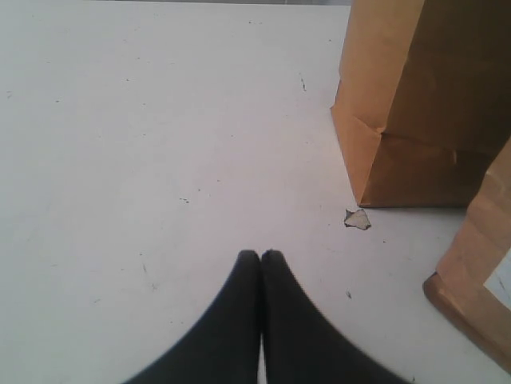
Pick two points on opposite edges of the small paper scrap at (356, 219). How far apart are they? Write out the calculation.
Actual size ≈ 1.9 cm
Opposite edges: (344, 219), (368, 219)
Size in the image = 368 − 344 = 24 px
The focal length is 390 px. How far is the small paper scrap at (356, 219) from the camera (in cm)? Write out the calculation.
Depth = focal length × actual size ÷ size in the image = 390 × 1.9 ÷ 24 = 30.9 cm
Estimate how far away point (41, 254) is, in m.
0.281
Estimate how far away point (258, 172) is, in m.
0.353
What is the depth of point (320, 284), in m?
0.268
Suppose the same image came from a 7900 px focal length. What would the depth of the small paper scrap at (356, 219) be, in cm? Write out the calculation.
Depth = focal length × actual size ÷ size in the image = 7900 × 1.9 ÷ 24 = 625.4 cm
